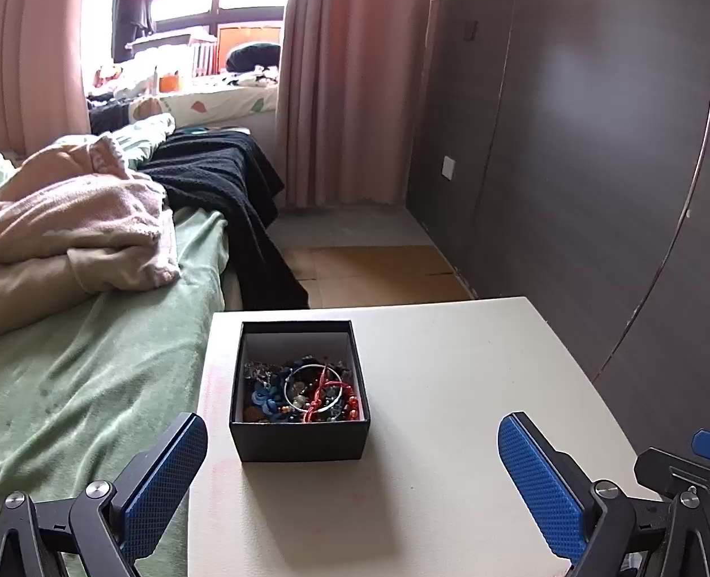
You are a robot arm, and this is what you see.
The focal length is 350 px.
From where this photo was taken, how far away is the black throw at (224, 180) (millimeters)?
721 millimeters
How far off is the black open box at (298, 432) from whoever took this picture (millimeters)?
227 millimeters
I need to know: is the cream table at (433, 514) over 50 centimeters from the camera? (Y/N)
N
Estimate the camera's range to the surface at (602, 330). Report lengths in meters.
0.640 meters
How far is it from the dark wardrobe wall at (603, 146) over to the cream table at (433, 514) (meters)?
0.802 meters
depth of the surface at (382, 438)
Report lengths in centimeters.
28.1 centimeters
